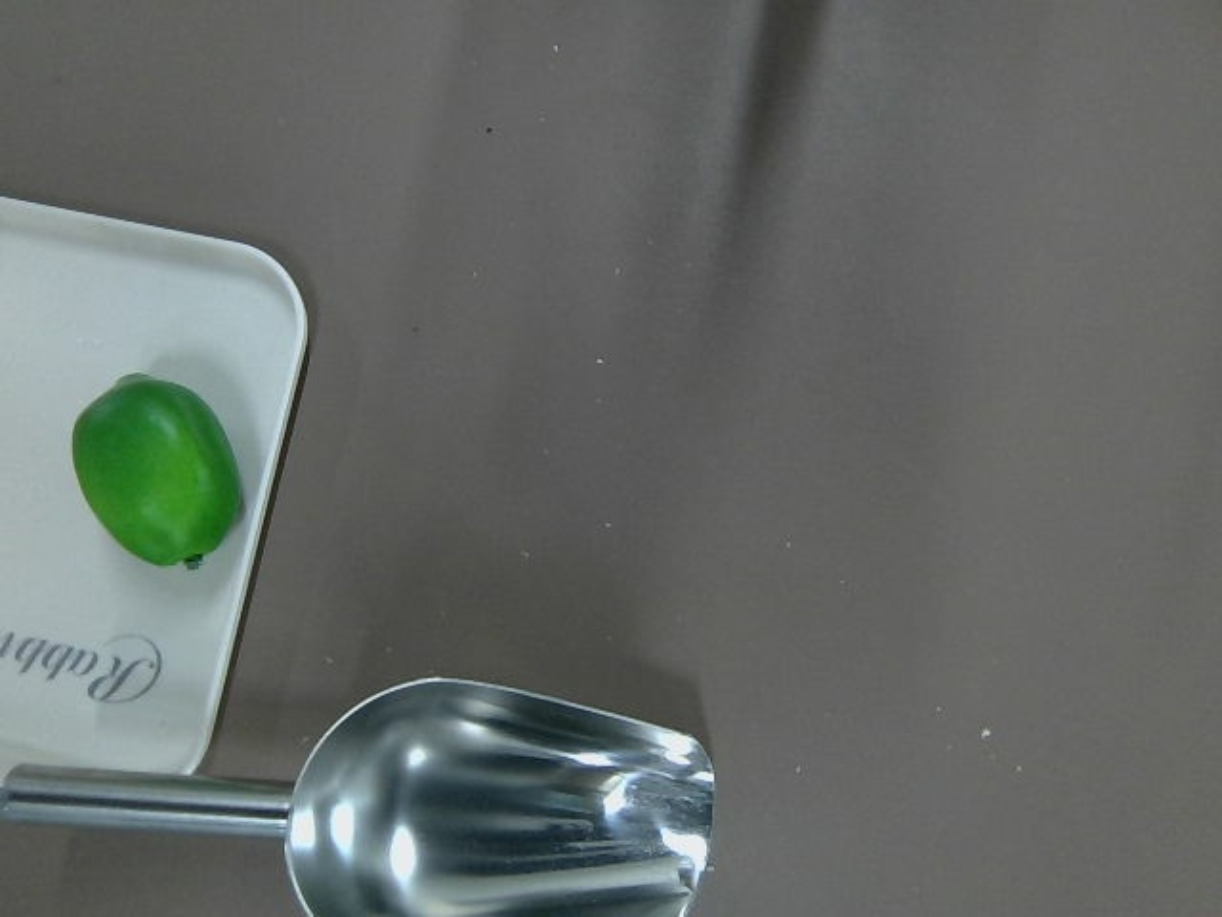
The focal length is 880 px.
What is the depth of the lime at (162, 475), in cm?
30.4
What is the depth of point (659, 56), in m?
0.354
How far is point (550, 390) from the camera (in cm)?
34.5
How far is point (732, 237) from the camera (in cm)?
34.6
